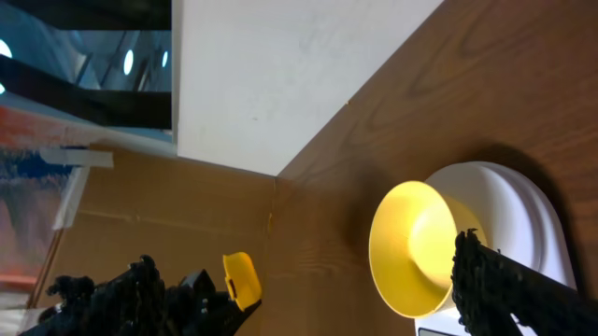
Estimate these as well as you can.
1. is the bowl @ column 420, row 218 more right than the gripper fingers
Yes.
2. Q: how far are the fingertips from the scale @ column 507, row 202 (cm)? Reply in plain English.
The fingertips are 21.5 centimetres from the scale.
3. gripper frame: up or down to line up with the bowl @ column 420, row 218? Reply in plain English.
For pointing at the bowl @ column 420, row 218, the required vertical shift in gripper coordinates is down.
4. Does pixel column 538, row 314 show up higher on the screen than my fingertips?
No.
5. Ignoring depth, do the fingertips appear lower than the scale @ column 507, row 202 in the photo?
Yes.
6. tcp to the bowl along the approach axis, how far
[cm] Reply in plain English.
Close to 19.1 centimetres.
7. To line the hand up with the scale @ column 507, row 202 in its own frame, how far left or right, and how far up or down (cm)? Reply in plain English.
The gripper should go 16.4 centimetres to the right and 5.1 centimetres down.
